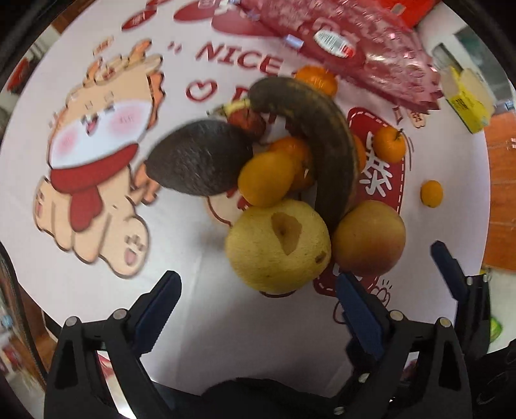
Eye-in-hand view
- Which direction, right or left, would a robot push the reddish apple to get it to the dark avocado?
= left
- Is the yellow pear positioned on the right or on the left of the dark avocado, as seen in the image?
= right
- Which is it in the photo: is the dark avocado to the left or to the right of the blackened banana?
= left
